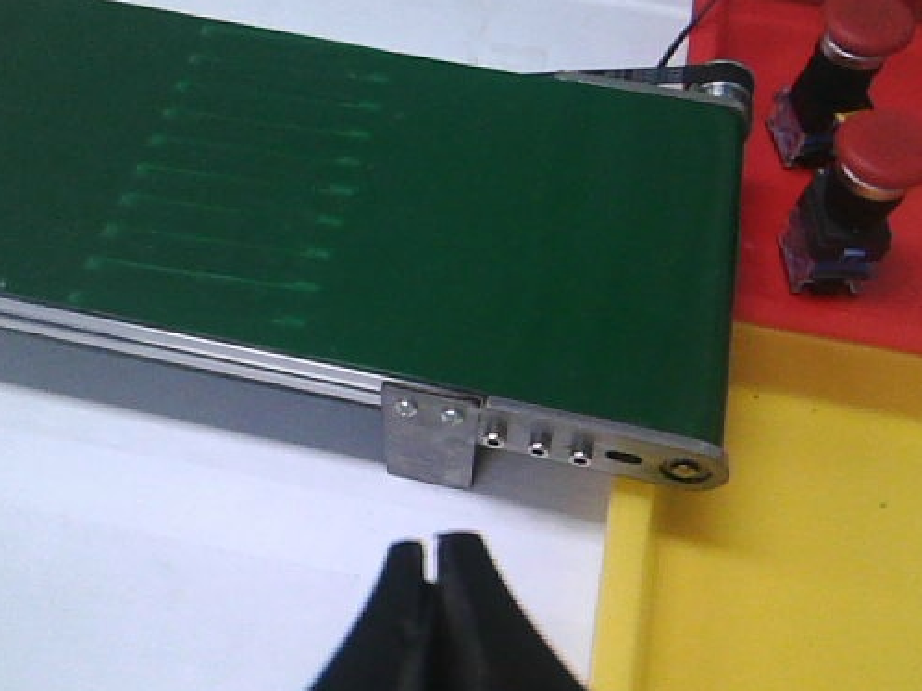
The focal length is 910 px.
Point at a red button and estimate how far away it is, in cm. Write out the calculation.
Location: (871, 25)
Opposite edges: (826, 22), (913, 22)
Size in the image = 913 - 826 = 87 px
Actual size ≈ 3.5 cm
Distance = focal length × actual size / size in the image = 910 × 3.5 / 87 = 36.6 cm
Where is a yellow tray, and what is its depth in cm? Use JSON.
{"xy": [813, 621], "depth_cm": 32.7}
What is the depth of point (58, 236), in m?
0.324
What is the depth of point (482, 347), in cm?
30.5
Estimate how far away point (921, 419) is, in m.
0.366
